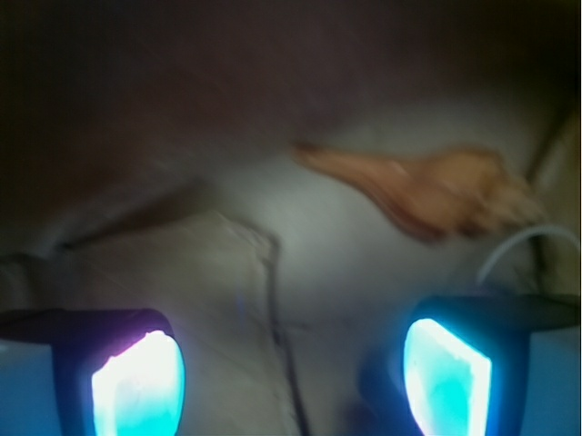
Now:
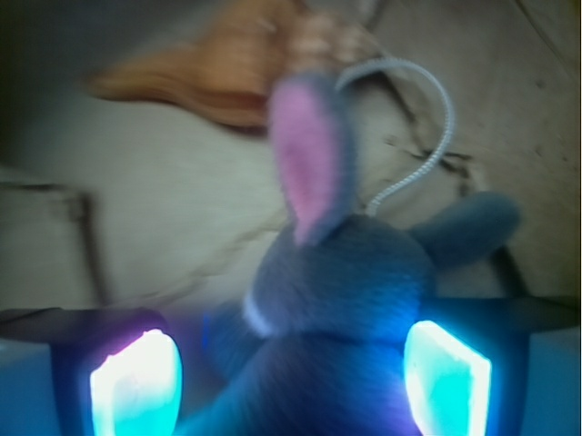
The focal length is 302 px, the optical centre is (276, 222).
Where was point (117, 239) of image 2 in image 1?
[288, 278]
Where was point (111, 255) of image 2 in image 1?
[280, 288]
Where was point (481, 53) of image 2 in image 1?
out of view
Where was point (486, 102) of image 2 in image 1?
out of view
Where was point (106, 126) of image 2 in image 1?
[300, 189]
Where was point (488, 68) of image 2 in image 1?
out of view
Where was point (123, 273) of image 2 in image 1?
[286, 304]
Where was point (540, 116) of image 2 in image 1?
out of view
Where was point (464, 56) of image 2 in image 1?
out of view
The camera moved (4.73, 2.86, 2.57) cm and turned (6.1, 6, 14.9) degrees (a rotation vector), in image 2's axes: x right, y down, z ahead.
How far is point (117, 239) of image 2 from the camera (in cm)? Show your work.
In image 1: (288, 278)
Lens distortion: small
Without the rotation = (288, 278) rotated by (-6.1, -6, -14.9) degrees = (275, 311)
Parallax in x = 275 − 117 = 158 px
Pixels from centre = 275 − 276 = -1 px
Depth = (focal length × move right − pixels from centre × move ahead) / parallax = (302 × 4.73 − (-1) × 2.57) / 158 = (1428.46 − (-2.57)) / 158 = 1431.03 / 158 = 9.1 cm
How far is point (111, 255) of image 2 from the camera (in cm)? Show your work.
In image 1: (280, 288)
Lens distortion: small
Without the rotation = (280, 288) rotated by (-6.1, -6, -14.9) degrees = (270, 323)
Parallax in x = 270 − 111 = 159 px
Pixels from centre = 270 − 276 = -6 px
Depth = (focal length × move right − pixels from centre × move ahead) / parallax = (302 × 4.73 − (-6) × 2.57) / 159 = (1428.46 − (-15.42)) / 159 = 1443.88 / 159 = 9.1 cm
